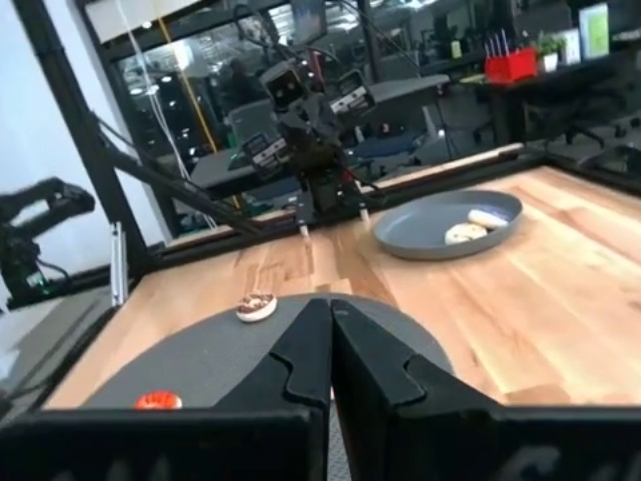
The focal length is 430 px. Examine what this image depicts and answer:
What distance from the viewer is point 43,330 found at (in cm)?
288.9

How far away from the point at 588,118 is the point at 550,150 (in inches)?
131.96

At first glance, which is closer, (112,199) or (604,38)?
(112,199)

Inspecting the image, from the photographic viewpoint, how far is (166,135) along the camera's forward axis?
373.9cm

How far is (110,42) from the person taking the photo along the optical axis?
346.6cm

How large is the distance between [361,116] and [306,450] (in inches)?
22.85

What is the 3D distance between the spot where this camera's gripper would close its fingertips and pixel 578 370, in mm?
286

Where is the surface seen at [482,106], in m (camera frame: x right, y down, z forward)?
(1.216, -1.013, 3.362)

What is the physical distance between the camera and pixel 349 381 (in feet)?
0.269

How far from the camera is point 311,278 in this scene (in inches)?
22.62

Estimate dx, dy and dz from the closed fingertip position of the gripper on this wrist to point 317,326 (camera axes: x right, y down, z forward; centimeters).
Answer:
(-0.4, -0.2, -2.3)

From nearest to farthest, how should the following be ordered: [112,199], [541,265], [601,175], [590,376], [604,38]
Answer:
[590,376], [541,265], [601,175], [112,199], [604,38]

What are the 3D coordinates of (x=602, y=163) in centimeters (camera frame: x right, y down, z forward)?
(39.8, -10.9, 63.9)

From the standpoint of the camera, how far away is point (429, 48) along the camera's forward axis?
3454 millimetres

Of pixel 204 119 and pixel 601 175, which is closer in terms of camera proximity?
pixel 601 175

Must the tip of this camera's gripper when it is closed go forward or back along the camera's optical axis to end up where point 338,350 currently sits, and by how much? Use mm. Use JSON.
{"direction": "back", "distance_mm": 23}

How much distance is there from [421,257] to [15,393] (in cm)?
48.4

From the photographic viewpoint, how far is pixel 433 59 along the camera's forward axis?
344.5 centimetres

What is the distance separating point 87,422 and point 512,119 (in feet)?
10.454

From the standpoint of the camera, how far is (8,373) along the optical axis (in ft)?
7.928

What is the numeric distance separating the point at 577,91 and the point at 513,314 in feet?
12.191

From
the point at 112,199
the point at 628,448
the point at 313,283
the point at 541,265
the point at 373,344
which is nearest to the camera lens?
the point at 628,448

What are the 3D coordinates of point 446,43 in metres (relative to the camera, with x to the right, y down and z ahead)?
(0.974, -1.534, 3.447)

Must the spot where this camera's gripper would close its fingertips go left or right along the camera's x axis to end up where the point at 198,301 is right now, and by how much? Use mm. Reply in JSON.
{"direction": "left", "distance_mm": 175}

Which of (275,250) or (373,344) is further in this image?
(275,250)

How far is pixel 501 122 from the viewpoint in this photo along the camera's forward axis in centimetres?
289.6

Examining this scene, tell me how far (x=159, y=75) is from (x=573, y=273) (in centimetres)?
380.2
